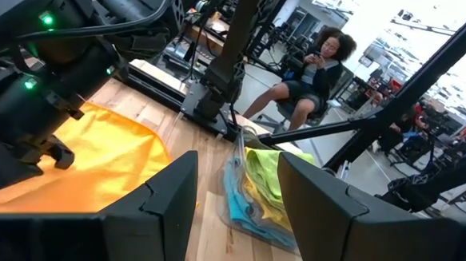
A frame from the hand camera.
In the gripper's forward direction, the gap from the tips to the towel near <239, 208> measures 251 mm.
The axial distance from the jaws to the cloth near <120, 152> is 279 mm.
In the photo, the cloth near <120, 152> is found to the left of the gripper.
